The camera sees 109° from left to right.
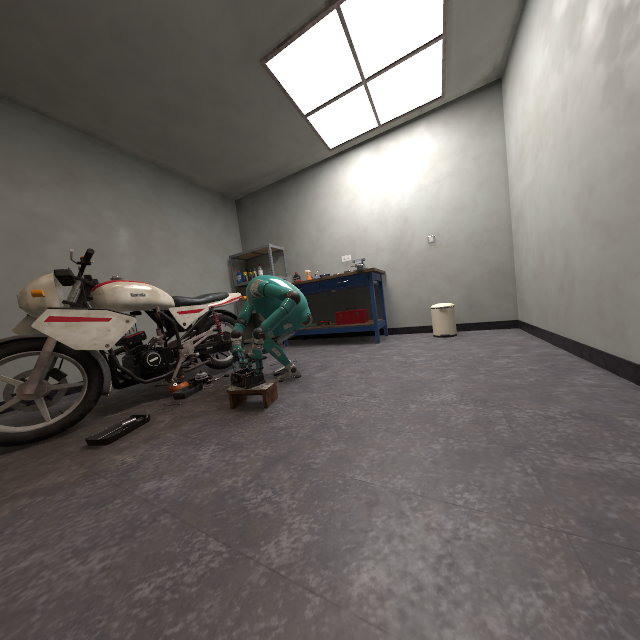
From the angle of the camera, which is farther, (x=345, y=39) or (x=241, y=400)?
(x=345, y=39)

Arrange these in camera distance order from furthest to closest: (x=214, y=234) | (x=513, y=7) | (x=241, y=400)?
(x=214, y=234) → (x=513, y=7) → (x=241, y=400)

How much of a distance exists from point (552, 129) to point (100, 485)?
3137 mm

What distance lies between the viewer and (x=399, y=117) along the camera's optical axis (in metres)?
2.756

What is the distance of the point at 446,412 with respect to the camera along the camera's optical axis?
102.6cm

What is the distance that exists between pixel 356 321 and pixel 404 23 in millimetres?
2672

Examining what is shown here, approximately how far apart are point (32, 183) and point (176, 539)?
10.832 ft

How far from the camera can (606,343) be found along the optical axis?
1.234 meters

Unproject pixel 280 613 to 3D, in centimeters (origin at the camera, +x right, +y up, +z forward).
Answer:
(-7.2, -53.7, 41.8)

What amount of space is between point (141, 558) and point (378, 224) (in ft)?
11.357

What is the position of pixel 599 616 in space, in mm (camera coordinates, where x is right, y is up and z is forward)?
(447, -474, 365)

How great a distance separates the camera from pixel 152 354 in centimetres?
165.8

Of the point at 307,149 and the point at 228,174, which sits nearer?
the point at 307,149

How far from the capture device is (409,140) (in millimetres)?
2878

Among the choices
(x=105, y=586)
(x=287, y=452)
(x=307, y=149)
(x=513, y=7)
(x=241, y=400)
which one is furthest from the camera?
(x=307, y=149)

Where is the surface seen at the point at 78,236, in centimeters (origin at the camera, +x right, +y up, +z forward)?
(-249.2, 86.1, 235.6)

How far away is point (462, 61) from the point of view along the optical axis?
2.201 metres

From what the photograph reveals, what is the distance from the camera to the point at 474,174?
2.622 meters

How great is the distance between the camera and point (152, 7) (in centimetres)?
155.4

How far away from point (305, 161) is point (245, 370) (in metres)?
3.323

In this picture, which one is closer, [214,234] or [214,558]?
[214,558]

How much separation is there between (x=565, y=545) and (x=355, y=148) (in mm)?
3944

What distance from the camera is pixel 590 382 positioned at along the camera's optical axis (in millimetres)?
1131
